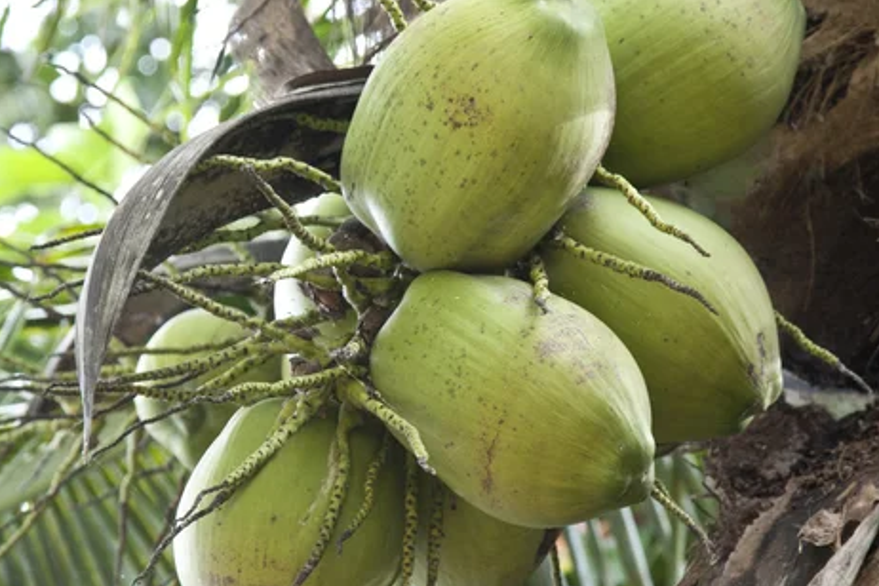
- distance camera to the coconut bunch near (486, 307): 155 centimetres
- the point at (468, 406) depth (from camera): 153 centimetres
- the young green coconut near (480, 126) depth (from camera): 154 centimetres
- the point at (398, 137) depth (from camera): 157 centimetres
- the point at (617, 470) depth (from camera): 153 centimetres
